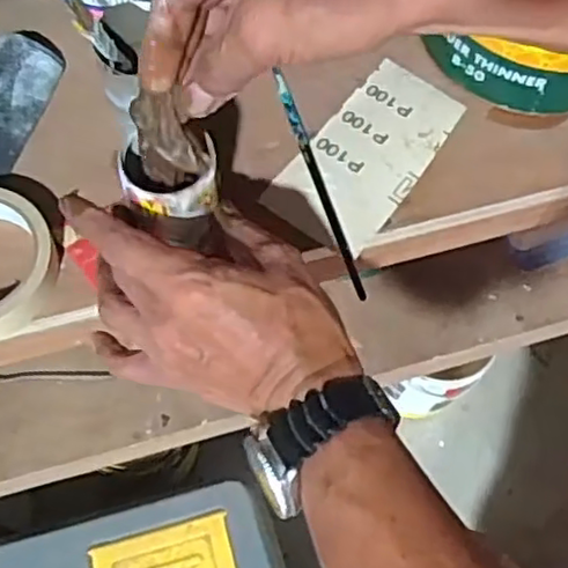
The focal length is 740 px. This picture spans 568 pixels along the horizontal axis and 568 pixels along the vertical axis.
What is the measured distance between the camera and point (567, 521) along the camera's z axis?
3.823 ft

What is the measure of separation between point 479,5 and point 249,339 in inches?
6.91

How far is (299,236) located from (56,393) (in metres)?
0.405

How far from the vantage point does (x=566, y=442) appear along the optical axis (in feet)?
3.937

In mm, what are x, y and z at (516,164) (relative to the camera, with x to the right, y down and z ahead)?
(161, -83, 516)

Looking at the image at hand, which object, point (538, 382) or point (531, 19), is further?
point (538, 382)

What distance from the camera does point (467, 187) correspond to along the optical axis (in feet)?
1.657

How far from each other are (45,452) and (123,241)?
0.473 m

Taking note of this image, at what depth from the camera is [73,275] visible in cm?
45.6

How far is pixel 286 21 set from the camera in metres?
0.286

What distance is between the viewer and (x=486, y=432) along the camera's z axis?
120.0cm

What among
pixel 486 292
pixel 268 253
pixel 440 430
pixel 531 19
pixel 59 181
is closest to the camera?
pixel 531 19

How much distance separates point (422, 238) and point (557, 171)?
0.103m

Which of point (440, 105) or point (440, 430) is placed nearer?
point (440, 105)

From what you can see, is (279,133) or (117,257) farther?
(279,133)

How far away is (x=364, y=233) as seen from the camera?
47.8 centimetres

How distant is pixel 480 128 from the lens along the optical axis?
526mm

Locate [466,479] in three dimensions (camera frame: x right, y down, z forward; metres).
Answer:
(0.286, 0.306, 1.187)

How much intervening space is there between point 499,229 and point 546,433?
0.758m

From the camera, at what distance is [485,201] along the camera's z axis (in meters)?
0.503

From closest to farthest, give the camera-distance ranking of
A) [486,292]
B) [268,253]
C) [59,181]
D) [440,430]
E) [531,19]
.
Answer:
[531,19]
[268,253]
[59,181]
[486,292]
[440,430]

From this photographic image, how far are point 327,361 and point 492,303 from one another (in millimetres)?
551

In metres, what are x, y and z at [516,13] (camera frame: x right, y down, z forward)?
(0.088, -0.103, 0.281)
